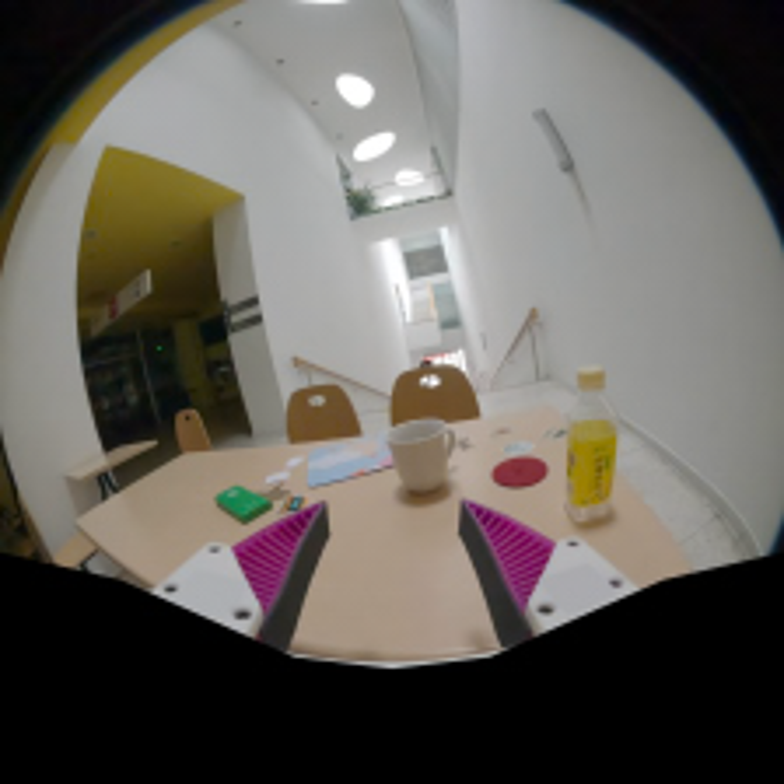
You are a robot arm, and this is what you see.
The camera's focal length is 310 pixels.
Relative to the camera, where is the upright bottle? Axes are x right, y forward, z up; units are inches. 8.1, 10.3, -2.7
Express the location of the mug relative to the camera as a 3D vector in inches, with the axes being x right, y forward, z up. 1.6, 16.5, -3.6
